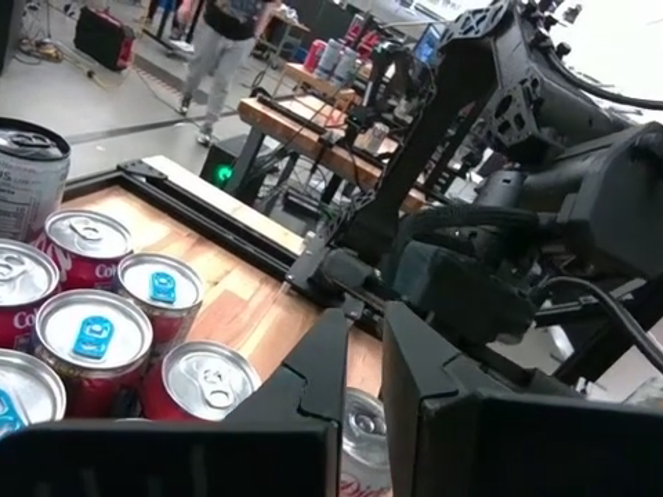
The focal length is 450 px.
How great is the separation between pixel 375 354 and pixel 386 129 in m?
1.404

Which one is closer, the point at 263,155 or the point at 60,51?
the point at 263,155

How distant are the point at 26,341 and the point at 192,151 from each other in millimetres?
3365

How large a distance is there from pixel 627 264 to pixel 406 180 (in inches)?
14.73

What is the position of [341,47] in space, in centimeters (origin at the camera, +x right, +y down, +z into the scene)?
(3.9, -80.3, 179.4)

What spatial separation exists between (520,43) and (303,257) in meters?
0.457

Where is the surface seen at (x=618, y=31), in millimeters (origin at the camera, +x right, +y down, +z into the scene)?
(2929, -2229, 4732)

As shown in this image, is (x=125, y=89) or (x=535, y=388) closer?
(x=535, y=388)

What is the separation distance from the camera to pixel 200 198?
75.9cm

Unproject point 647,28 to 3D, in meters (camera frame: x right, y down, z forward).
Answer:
(3.120, -2.183, 4.595)

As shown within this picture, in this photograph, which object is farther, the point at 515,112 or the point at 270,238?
the point at 270,238

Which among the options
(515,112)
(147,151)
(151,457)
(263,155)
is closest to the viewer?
(151,457)

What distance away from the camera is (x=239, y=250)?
0.693 metres

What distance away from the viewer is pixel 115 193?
26.15 inches

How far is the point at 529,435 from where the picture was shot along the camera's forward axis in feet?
0.154

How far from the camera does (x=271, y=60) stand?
18.589ft

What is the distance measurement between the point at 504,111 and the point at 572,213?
11.9 cm

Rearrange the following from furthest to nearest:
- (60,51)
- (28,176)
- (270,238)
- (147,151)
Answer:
(60,51)
(147,151)
(270,238)
(28,176)

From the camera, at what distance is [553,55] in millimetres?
342

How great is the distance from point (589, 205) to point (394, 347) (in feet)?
0.626

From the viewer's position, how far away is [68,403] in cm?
18.9

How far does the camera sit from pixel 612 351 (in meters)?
0.623

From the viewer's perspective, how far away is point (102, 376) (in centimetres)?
19.1
